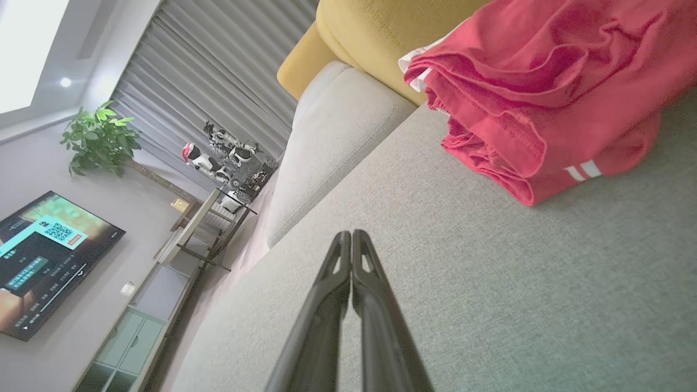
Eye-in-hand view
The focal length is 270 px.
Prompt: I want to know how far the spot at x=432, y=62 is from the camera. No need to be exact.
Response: Roughly 18 cm

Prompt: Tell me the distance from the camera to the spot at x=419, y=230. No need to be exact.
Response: Roughly 25 cm

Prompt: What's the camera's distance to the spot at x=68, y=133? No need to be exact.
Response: Roughly 269 cm

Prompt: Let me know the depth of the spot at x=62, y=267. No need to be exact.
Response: Roughly 208 cm

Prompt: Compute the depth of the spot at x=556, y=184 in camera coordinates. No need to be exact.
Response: Roughly 17 cm

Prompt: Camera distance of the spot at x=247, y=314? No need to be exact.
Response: Roughly 43 cm

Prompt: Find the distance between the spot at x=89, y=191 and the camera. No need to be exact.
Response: Roughly 269 cm

